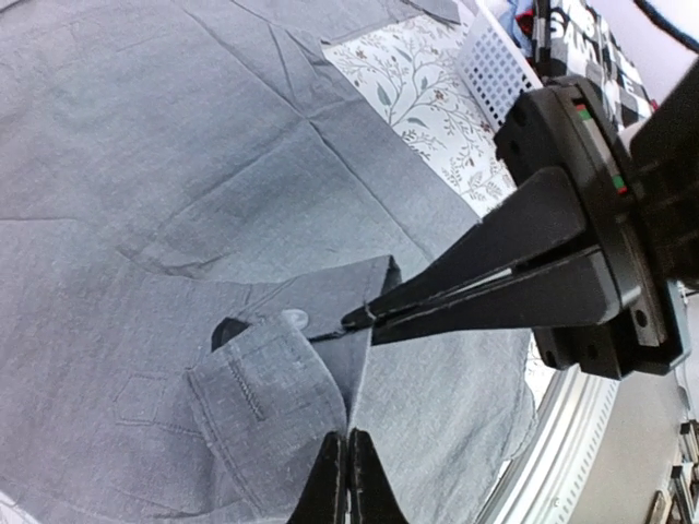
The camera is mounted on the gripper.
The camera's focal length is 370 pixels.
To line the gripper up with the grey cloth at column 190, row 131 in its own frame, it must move 0.064 meters up.
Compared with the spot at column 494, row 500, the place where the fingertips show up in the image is higher.
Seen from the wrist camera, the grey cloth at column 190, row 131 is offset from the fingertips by 0.117 meters left.
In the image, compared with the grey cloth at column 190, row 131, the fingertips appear lower.
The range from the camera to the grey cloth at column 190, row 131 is 0.251 meters.
